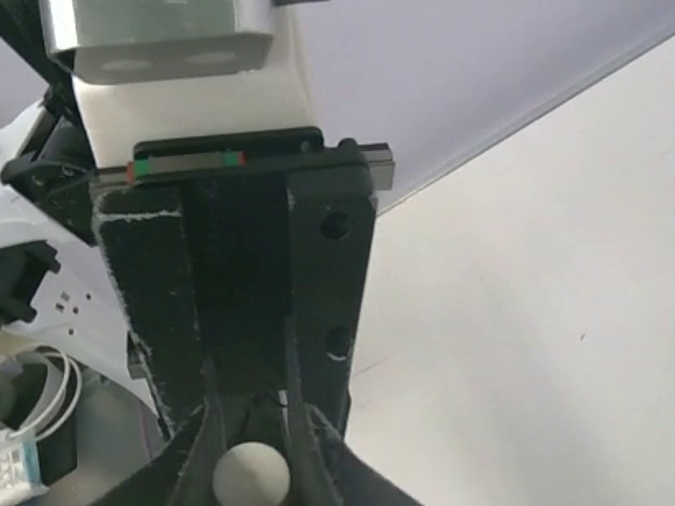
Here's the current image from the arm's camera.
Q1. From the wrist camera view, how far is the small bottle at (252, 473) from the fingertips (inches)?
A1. 1.2

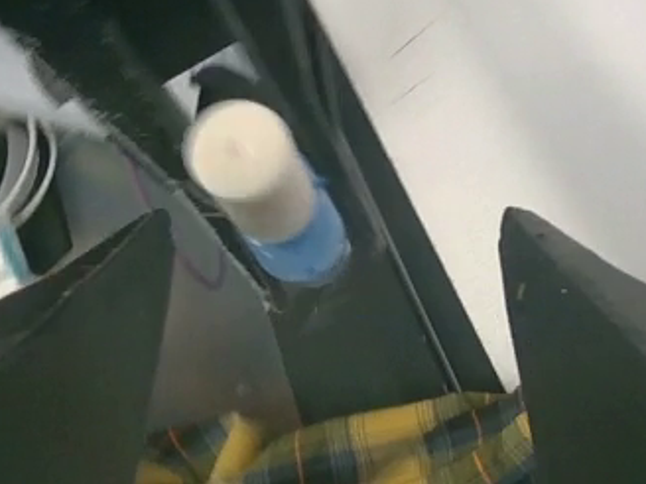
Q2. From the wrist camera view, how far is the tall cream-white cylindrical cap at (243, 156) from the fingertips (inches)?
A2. 1.7

